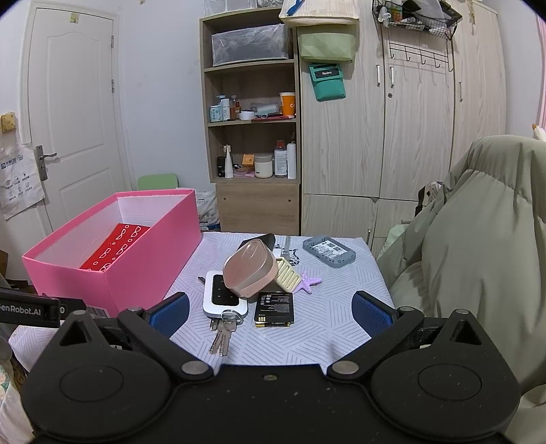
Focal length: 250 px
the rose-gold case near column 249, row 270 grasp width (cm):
7.4
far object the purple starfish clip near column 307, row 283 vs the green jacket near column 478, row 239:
purple starfish clip
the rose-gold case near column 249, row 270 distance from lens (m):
0.314
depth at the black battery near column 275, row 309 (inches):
12.0
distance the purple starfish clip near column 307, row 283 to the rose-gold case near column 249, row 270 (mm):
87
